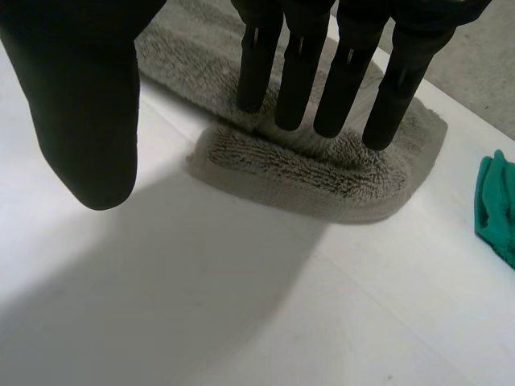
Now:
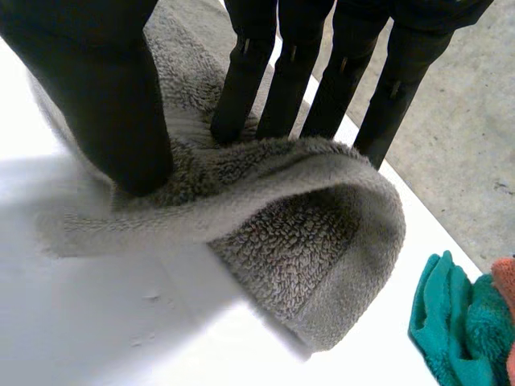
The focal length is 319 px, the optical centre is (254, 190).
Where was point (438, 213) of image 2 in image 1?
[482, 111]
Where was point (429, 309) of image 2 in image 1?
[489, 210]
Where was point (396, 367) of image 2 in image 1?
[471, 260]
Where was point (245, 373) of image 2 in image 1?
[373, 287]
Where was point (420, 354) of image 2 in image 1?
[488, 246]
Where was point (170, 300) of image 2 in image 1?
[315, 255]
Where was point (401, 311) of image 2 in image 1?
[466, 217]
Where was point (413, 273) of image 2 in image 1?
[469, 182]
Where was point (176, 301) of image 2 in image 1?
[318, 255]
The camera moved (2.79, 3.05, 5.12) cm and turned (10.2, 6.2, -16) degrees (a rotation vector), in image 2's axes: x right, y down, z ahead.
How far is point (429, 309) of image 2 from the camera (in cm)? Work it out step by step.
Same point in image 1: (489, 210)
Lens distortion: small
With the camera's turn undone = (489, 210) rotated by (-10.2, -6.2, 16) degrees = (427, 323)
Parallax in y = 323 − 309 = 14 px
Pixels from centre = 323 − 190 = 133 px
Depth = (focal length × move down − pixels from centre × move ahead) ÷ parallax = (319 × 3.05 − 133 × 5.12) ÷ 14 = (972.95 − 680.96) ÷ 14 = 291.99 ÷ 14 = 20.9 cm
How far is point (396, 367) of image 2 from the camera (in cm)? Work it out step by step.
Same point in image 1: (471, 260)
Lens distortion: small
With the camera's turn undone = (471, 260) rotated by (-10.2, -6.2, 16) degrees = (402, 370)
Parallax in x = 402 − 396 = 6 px, too small to triangulate
Estimated depth ≈ 16.8 cm
